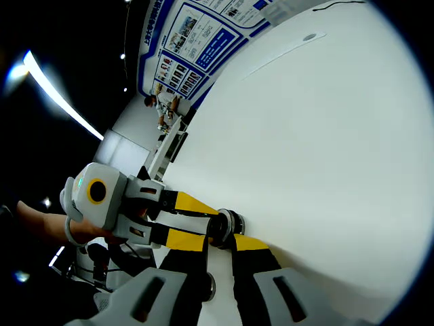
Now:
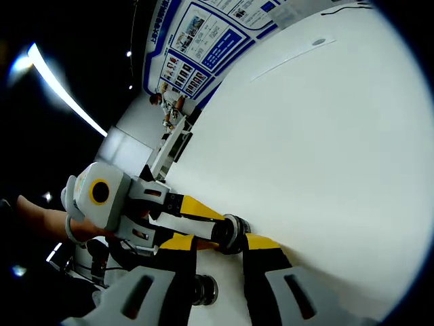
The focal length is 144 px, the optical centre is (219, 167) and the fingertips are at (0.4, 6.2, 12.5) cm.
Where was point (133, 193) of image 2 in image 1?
[129, 192]
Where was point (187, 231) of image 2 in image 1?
[183, 227]
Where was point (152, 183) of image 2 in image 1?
[148, 181]
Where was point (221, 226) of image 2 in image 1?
[215, 221]
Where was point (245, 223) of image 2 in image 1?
[239, 218]
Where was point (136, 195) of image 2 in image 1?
[132, 194]
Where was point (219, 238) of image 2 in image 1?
[214, 232]
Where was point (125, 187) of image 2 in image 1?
[121, 186]
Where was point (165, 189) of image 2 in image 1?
[160, 186]
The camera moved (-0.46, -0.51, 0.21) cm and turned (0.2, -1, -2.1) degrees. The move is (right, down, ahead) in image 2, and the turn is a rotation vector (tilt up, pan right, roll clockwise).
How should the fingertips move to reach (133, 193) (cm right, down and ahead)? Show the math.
Same point in image 1: (129, 192)
Lens distortion: too large to triangulate
Depth ≈ 15.1 cm
Right of the camera ≈ -10.6 cm
Down from the camera ≈ 3.2 cm
Offset = (right, down, depth) - fingertips = (-10.6, 3.2, 15.1) - (0.4, 6.2, 12.5) = (-11.0, -3.0, 2.6) cm
If I closed now, would that point be between the fingertips? no
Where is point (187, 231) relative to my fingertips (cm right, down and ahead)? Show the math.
Same point in image 1: (183, 227)
Lens distortion: small
With the camera's turn undone = (183, 227) rotated by (-0.2, 1, 2.1) degrees = (183, 226)
Shift in y = 226 - 231 = -5 px, too small to triangulate
Depth ≈ 23.3 cm
Right of the camera ≈ -5.7 cm
Down from the camera ≈ 11.4 cm
Offset = (right, down, depth) - fingertips = (-5.7, 11.4, 23.3) - (0.4, 6.2, 12.5) = (-6.1, 5.2, 10.8) cm
If I closed now, would that point be between the fingertips? no
